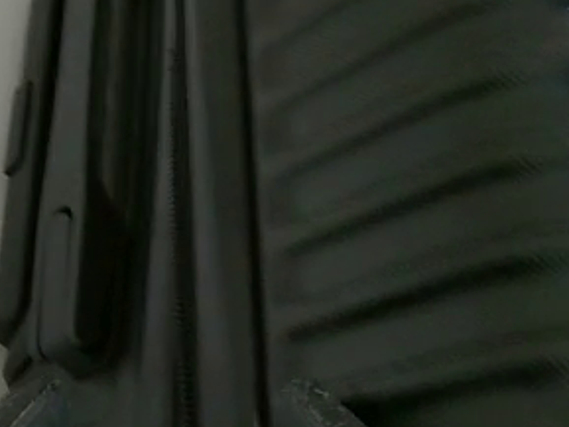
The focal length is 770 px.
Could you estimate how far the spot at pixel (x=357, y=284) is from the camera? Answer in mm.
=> Around 152 mm.
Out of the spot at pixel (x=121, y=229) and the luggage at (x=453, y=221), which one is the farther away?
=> The spot at pixel (x=121, y=229).
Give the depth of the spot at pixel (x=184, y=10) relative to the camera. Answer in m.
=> Around 0.213 m.
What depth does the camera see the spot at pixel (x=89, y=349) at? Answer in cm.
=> Around 18.8 cm.
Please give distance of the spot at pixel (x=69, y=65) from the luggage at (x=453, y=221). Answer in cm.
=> Around 13.5 cm.
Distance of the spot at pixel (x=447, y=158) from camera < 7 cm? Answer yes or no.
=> No.
